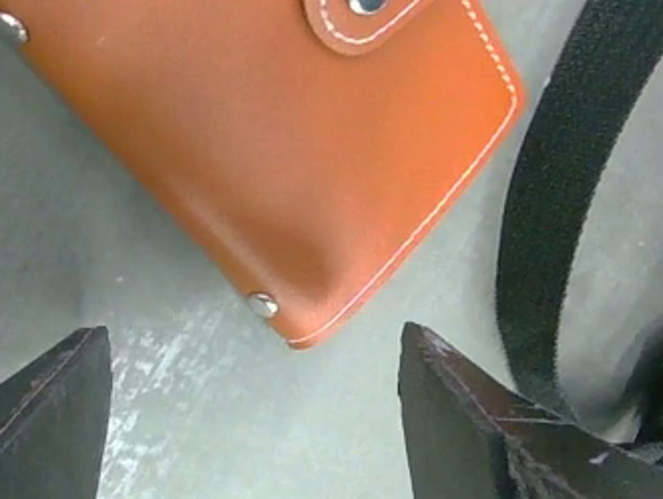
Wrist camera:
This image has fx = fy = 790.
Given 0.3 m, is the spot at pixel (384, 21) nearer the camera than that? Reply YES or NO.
YES

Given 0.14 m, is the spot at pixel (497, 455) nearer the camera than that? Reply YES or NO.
YES

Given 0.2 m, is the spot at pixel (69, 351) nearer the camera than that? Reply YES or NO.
YES

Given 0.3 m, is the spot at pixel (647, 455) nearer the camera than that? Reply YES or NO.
YES

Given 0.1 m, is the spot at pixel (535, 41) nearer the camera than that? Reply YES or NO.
NO

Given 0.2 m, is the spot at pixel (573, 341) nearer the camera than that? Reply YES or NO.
NO

